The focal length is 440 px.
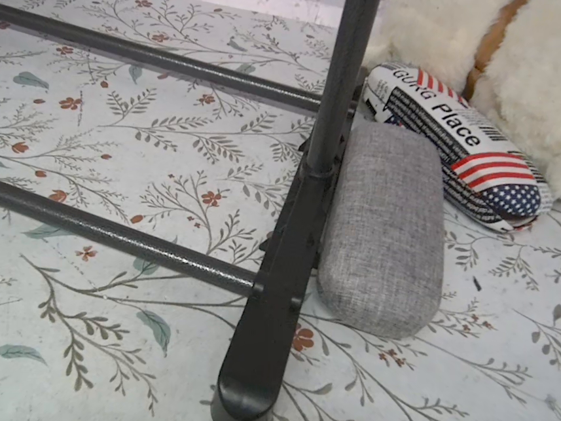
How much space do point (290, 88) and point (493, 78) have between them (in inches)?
5.77

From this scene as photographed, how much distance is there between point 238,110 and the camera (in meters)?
0.369

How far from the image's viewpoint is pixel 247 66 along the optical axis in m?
0.423

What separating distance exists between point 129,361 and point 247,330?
59 millimetres

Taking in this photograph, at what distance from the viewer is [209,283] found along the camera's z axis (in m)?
0.235

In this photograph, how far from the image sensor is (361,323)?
223 mm

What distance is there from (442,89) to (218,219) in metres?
0.201

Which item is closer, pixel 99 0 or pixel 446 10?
pixel 446 10

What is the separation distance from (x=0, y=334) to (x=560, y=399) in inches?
11.08

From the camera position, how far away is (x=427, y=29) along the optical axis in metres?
0.389

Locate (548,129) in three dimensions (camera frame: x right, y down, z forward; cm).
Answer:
(16.9, -4.6, 32.2)

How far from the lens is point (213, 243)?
0.261 metres

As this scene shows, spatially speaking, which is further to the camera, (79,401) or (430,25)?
(430,25)

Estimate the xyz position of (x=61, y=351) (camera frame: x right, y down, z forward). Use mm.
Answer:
(-105, 63, 191)

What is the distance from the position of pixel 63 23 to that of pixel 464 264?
0.382 m

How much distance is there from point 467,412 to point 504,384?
3.0 centimetres

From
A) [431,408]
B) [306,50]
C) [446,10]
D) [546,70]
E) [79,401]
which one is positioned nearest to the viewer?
[79,401]

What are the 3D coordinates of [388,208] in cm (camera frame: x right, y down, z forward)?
(5.6, 0.1, 25.3)

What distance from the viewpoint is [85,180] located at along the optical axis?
27.6 centimetres

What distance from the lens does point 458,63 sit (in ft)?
1.259

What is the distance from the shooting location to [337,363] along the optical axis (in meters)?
0.222

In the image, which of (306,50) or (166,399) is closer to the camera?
(166,399)

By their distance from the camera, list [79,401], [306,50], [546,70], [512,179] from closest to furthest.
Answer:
[79,401] < [512,179] < [546,70] < [306,50]
